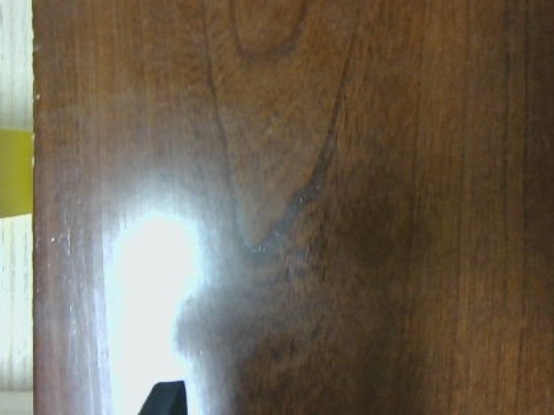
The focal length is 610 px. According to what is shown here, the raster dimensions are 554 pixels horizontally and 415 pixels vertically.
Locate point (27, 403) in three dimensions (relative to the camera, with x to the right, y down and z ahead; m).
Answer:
(-0.142, 0.112, 0.369)

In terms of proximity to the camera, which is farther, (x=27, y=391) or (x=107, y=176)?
(x=27, y=391)

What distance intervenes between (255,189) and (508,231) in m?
0.117

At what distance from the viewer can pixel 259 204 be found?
281 mm

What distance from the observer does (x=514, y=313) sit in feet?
0.910

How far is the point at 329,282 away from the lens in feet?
0.925

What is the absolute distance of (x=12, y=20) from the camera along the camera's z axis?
14.63 inches

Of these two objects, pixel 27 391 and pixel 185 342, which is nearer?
pixel 185 342

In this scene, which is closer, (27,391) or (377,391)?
(377,391)

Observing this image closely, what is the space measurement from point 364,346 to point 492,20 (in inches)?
6.33

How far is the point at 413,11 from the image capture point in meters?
0.272

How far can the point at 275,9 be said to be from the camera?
0.275m

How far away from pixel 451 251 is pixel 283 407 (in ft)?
0.344

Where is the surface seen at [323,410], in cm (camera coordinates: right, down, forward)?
(2.1, 9.3, 28.6)

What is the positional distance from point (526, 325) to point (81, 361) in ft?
0.668

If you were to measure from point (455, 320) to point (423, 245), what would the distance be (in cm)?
3.8

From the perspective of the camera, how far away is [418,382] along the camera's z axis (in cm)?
28.2

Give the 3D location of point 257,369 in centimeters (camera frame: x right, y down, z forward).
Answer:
(-0.9, 7.4, 28.6)

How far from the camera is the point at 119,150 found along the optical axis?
28.2 centimetres

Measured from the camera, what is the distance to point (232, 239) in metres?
0.283

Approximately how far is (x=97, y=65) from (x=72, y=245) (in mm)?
82
